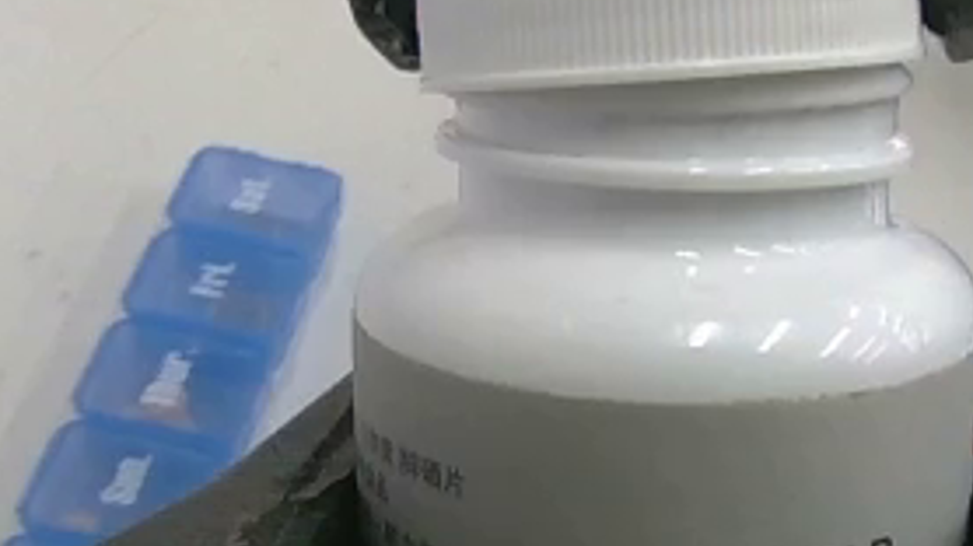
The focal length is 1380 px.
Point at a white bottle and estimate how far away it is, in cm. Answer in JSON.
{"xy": [673, 379], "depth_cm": 8.7}
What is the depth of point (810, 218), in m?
0.095
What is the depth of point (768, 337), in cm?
8.9
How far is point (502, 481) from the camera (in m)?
0.091
